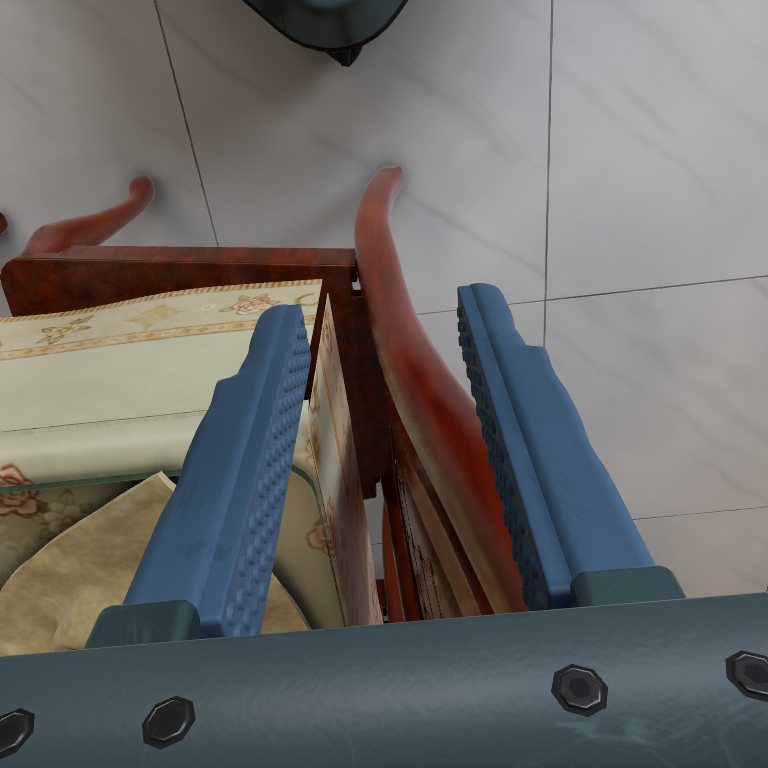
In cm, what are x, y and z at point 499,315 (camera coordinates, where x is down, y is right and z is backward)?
(-1.6, 2.7, -14.4)

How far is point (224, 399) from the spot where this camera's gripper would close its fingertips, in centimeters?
5.7

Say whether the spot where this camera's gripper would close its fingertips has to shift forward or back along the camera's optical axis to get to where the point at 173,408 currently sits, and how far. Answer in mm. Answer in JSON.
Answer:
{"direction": "forward", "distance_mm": 265}

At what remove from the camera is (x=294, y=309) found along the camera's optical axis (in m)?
0.16

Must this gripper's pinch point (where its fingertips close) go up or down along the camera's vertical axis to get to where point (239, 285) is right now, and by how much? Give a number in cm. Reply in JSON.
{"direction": "up", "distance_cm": 8.3}

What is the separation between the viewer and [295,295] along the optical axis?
593 mm

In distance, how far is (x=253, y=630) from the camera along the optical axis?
0.09m

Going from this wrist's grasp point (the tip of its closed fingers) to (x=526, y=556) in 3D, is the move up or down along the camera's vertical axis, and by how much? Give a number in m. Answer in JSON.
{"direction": "down", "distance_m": 0.041}

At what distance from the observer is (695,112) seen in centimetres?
103.0

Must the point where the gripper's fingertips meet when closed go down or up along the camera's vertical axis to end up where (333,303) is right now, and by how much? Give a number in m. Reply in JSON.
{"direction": "up", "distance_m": 0.075}

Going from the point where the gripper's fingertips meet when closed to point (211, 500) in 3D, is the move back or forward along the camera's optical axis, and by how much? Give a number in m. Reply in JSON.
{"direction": "back", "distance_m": 0.070}

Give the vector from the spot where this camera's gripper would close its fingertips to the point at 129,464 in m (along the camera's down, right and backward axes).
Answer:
(0.071, -0.171, -0.250)

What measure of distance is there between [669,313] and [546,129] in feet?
1.46

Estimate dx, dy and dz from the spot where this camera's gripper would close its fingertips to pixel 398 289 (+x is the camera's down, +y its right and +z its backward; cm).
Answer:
(-7.2, 1.4, -41.4)

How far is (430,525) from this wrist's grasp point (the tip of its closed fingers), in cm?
25.7

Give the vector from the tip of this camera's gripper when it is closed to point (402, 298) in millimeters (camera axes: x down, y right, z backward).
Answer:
(-60, 17, -388)

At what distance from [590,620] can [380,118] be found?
3.515ft

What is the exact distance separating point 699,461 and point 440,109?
966mm

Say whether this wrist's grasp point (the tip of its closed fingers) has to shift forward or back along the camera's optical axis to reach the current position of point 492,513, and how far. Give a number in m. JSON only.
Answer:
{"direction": "forward", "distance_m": 0.083}

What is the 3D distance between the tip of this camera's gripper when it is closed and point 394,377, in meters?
0.23
